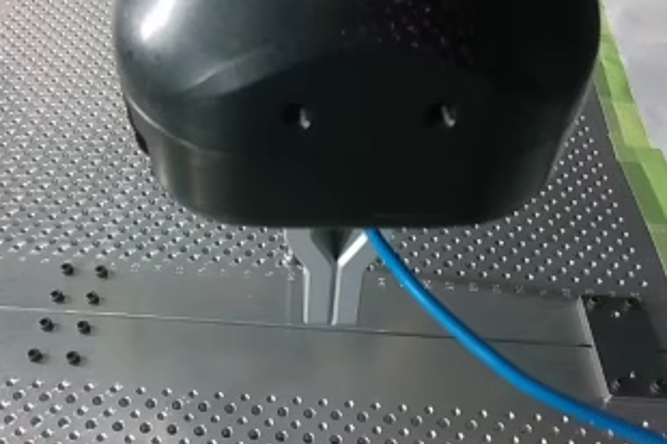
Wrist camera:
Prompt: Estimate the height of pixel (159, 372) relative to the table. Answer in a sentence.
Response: Relative to the table, the height of pixel (159, 372) is 0 mm.

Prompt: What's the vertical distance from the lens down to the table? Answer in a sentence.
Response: The camera is 439 mm above the table.

